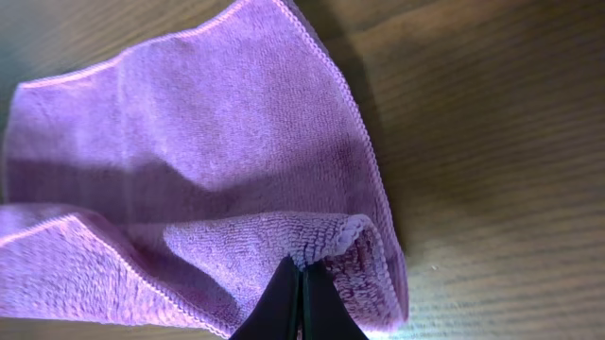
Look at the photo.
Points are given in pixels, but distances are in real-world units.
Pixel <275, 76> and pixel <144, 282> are 12.7 cm apart.
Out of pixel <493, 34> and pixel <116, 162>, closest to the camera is pixel <493, 34>.
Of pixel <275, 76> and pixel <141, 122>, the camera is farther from pixel <141, 122>.
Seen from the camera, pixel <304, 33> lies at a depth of 15.5 cm.
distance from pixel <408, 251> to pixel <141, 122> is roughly 17.9 cm
